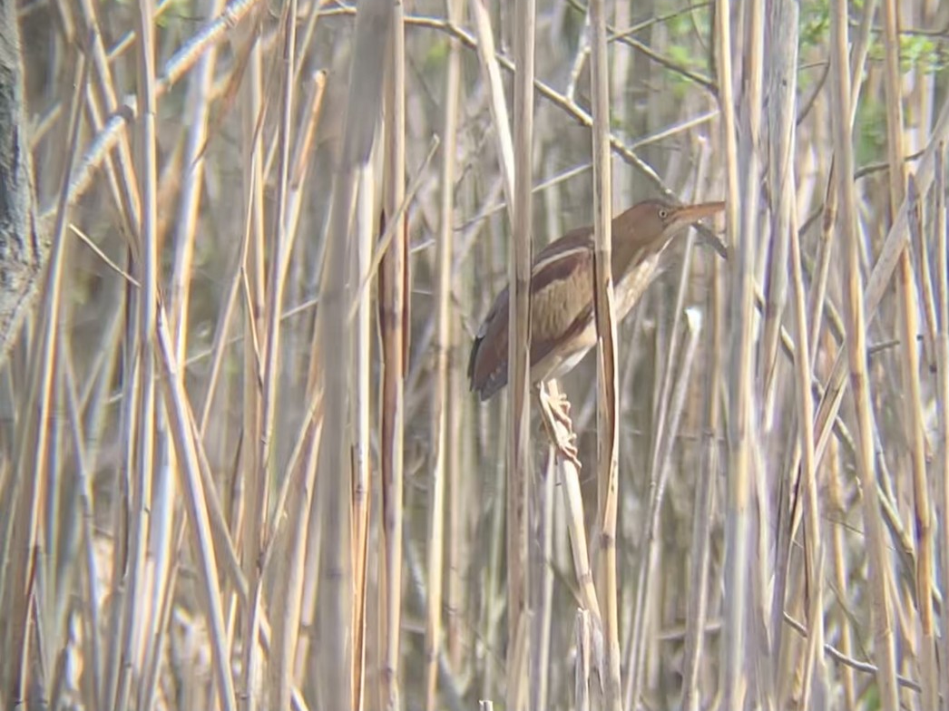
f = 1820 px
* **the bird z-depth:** 1.83 m
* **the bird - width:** 0.10 m
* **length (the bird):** 0.31 m
